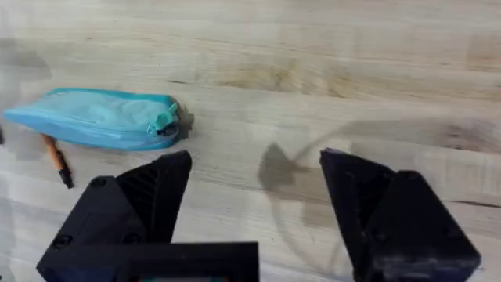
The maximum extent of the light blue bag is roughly 21.9cm.
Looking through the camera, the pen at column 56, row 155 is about 45.6cm away.
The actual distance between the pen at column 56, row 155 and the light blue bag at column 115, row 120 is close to 19.0cm.
